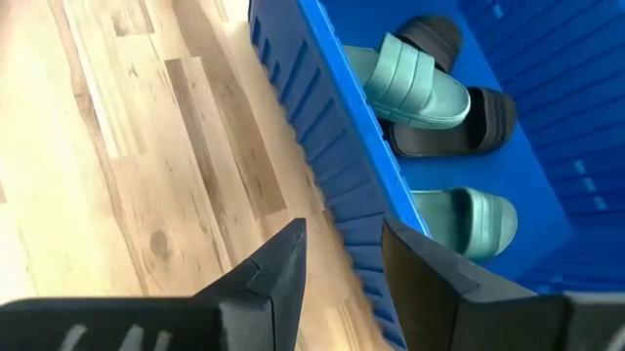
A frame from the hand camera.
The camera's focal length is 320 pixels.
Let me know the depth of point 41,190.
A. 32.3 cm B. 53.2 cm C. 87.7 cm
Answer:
A
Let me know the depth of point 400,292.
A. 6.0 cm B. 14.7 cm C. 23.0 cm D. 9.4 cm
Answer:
D
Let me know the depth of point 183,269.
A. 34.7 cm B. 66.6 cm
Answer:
A
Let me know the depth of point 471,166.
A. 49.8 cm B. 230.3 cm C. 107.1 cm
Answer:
A
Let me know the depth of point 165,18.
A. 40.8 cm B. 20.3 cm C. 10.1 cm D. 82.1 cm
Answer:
A
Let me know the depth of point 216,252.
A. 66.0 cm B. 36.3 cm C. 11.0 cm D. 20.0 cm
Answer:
B
